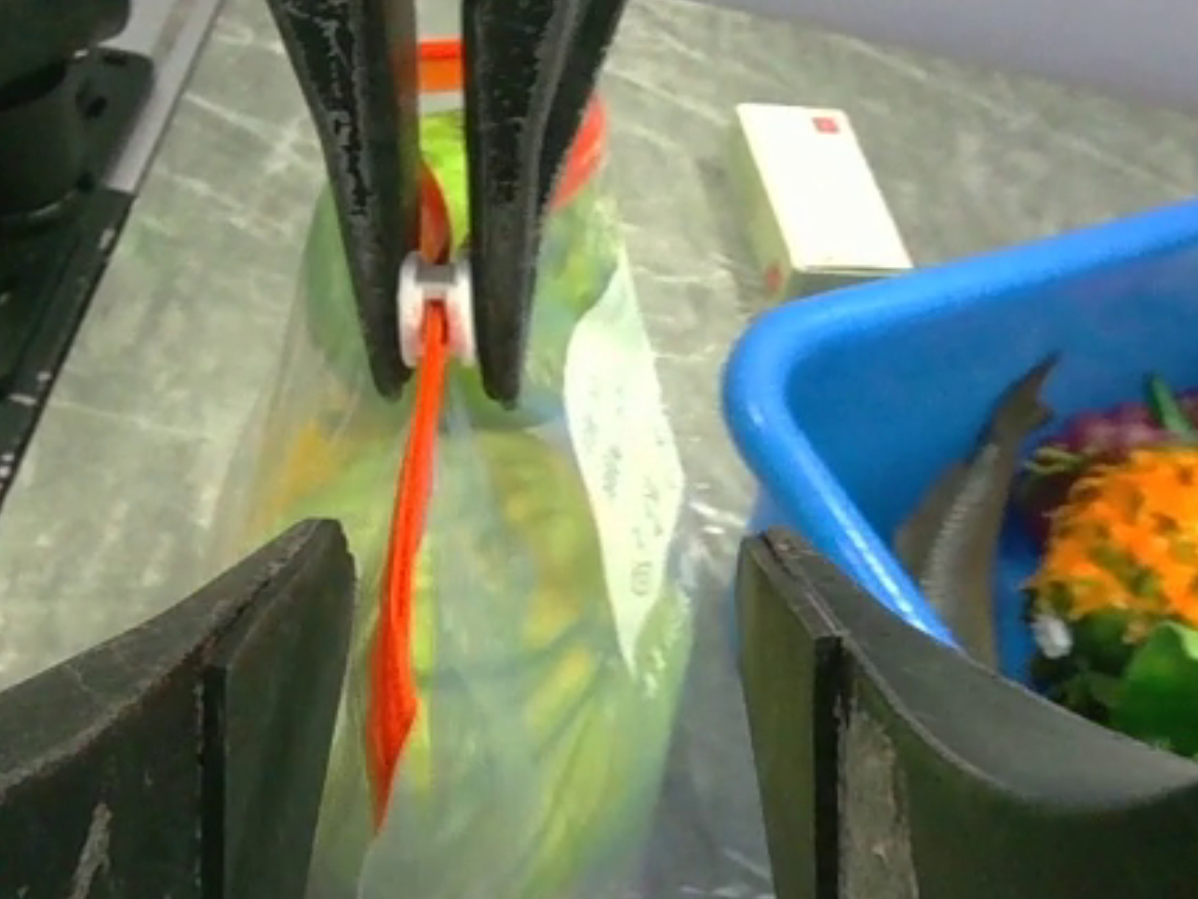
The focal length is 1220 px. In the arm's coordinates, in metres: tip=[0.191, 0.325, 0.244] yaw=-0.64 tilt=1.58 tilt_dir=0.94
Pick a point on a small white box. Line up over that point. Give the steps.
Small white box: at (825, 238)
Spot straight below the gripper: (504, 658)
Offset right in the picture ≈ 0.155 m
Offset up in the picture ≈ 0.319 m
Picture right, in the arm's axes = (cos(yaw), sin(yaw)) = (cos(-0.64), sin(-0.64)) = (0.802, -0.597)
Picture up, in the arm's axes = (-sin(yaw), cos(yaw)) = (0.597, 0.802)
Move = offset right * picture right + offset up * picture up = 0.155 * (0.802, -0.597) + 0.319 * (0.597, 0.802) = (0.315, 0.163) m
Target = tip + move = (0.191, 0.325) + (0.315, 0.163) = (0.506, 0.488) m
Distance to move = sqrt(0.315^2 + 0.163^2) = 0.355 m
Lined up to begin with (within 0.02 m)? 0.355 >= 0.02, so no
